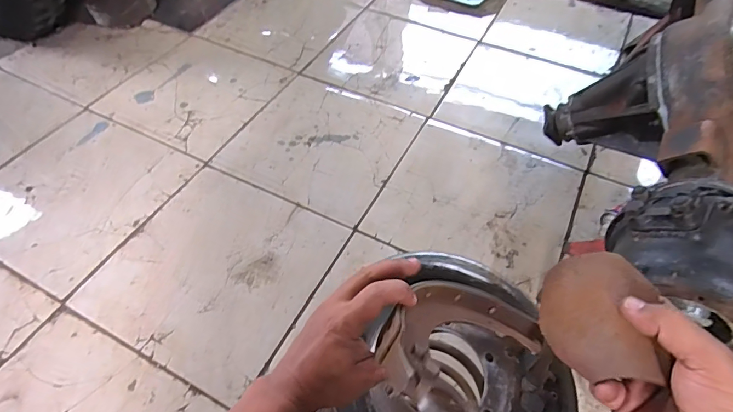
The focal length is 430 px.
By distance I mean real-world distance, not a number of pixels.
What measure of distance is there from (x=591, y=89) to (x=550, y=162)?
0.248 m

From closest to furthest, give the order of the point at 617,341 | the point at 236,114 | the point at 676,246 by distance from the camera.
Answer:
the point at 617,341 → the point at 676,246 → the point at 236,114

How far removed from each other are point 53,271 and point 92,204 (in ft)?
0.554

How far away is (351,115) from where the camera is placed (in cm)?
112.4

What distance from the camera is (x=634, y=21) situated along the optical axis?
1.391m

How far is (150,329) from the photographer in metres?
0.766

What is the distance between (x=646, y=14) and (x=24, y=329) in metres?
1.860

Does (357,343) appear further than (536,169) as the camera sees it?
No

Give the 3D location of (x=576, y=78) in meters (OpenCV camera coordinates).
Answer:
(0.596, -0.364, 1.215)

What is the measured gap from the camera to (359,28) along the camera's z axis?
1369 millimetres

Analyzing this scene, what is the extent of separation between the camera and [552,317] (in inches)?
12.47

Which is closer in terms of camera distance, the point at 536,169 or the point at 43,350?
the point at 43,350

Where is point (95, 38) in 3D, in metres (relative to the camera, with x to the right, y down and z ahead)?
(-0.842, -0.519, 1.325)

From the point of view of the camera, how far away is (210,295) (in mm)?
809

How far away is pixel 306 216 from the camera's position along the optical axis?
3.032 ft

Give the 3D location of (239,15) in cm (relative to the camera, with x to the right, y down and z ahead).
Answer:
(-41.4, -62.1, 139.3)

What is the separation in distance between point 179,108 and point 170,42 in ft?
1.052

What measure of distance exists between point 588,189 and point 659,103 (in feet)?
1.167

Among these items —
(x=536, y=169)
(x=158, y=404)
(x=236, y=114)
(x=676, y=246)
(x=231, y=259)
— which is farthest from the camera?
(x=236, y=114)

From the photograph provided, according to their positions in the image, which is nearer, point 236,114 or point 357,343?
point 357,343

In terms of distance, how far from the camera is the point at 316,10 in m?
1.438

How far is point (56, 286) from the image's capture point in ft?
2.679

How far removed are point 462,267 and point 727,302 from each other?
0.840 feet
